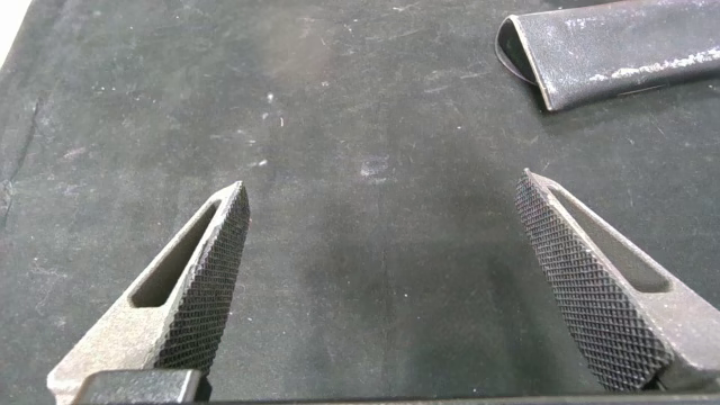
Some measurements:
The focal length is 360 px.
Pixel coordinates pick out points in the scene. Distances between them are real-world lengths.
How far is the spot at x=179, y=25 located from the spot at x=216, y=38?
0.038 meters
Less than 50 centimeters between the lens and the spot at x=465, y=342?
yes
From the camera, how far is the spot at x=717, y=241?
0.212 meters
